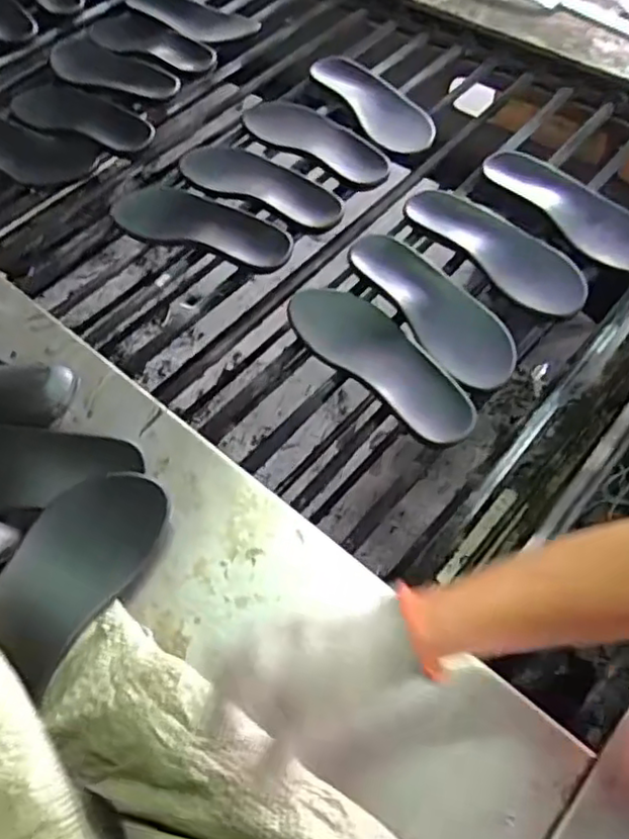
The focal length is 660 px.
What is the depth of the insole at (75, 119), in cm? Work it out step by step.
Endpoints: (14, 97), (153, 137)
Actual size ~ 21.3 cm
Apparent size = sqrt((153 - 14)**2 + (137 - 97)**2) = 145 px
Depth = focal length * actual size / apparent size = 660 * 21.3 / 145 = 97.0 cm
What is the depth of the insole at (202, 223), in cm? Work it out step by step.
Endpoints: (116, 202), (292, 252)
Actual size ~ 23.3 cm
Apparent size = sqrt((292 - 116)**2 + (252 - 202)**2) = 183 px
Depth = focal length * actual size / apparent size = 660 * 23.3 / 183 = 84.0 cm
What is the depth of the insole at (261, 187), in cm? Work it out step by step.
Endpoints: (186, 155), (342, 218)
Actual size ~ 22.5 cm
Apparent size = sqrt((342 - 186)**2 + (218 - 155)**2) = 168 px
Depth = focal length * actual size / apparent size = 660 * 22.5 / 168 = 88.4 cm
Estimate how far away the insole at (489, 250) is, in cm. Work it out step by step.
Endpoints: (407, 200), (583, 305)
Actual size ~ 24.4 cm
Apparent size = sqrt((583 - 407)**2 + (305 - 200)**2) = 205 px
Depth = focal length * actual size / apparent size = 660 * 24.4 / 205 = 78.6 cm
